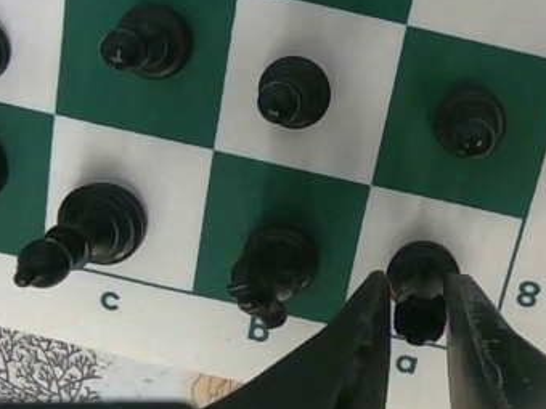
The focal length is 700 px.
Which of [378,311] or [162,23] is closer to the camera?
[378,311]

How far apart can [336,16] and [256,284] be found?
0.060 meters

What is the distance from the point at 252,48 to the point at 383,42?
2.9cm

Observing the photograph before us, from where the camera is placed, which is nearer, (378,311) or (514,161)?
(378,311)

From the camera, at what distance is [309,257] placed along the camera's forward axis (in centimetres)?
16.4

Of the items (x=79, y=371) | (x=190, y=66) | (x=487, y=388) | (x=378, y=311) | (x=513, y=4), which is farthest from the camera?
(x=79, y=371)

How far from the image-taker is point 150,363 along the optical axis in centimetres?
18.8

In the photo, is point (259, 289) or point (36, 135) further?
point (36, 135)

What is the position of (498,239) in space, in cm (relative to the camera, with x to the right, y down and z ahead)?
(5.3, 0.8, 15.7)

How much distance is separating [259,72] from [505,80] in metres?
0.055

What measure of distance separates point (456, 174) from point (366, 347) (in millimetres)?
68

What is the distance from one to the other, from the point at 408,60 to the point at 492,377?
0.085m

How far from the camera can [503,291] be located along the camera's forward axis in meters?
0.160

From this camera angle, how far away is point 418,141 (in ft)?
0.507

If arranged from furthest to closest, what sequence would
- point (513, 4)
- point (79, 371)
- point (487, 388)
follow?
point (79, 371) > point (513, 4) > point (487, 388)

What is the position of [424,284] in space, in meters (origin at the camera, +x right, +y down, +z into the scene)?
(0.034, 0.018, 0.152)

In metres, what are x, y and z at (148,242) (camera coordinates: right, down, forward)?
(-0.028, 0.009, 0.177)

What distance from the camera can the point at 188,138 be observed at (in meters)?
0.167

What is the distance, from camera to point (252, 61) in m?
0.158

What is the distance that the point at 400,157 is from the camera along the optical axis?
157 millimetres

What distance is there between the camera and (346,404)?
0.079 metres

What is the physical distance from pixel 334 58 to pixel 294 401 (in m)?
0.092

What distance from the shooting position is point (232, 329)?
17.9cm
